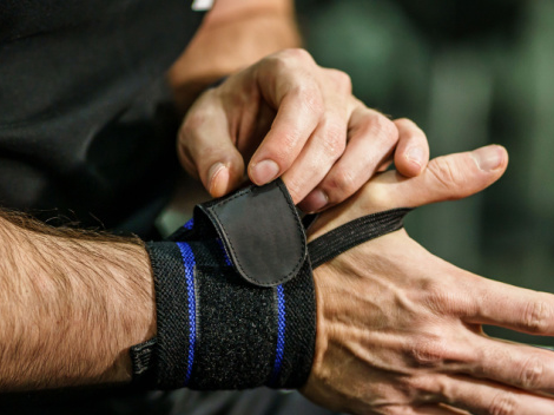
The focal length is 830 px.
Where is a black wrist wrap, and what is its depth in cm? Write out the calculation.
Position in the image: (241, 294)
Edges: (153, 386), (394, 211)
Apparent size = √((394 - 153)² + (386 - 211)²) = 298 px
Real size ≈ 13.6 cm
Distance from the camera = focal length × real size / apparent size = 830 × 13.6 / 298 = 37.9 cm
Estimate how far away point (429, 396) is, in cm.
41.1
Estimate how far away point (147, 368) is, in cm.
38.4
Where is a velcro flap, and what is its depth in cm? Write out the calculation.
Position in the image: (259, 232)
Edges: (230, 196), (294, 276)
Apparent size = √((294 - 230)² + (276 - 196)²) = 102 px
Real size ≈ 4.7 cm
Distance from the camera = focal length × real size / apparent size = 830 × 4.7 / 102 = 38.2 cm
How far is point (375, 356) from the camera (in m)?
0.40
